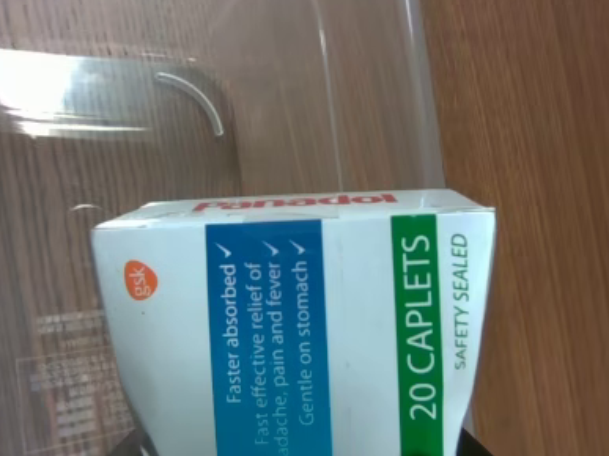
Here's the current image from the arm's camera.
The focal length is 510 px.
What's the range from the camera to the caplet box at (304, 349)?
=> 0.067 m
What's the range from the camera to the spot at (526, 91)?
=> 0.283 m
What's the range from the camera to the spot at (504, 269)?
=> 0.261 m
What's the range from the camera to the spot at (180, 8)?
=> 0.195 m
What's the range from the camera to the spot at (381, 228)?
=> 0.067 m
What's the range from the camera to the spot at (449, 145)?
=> 0.252 m
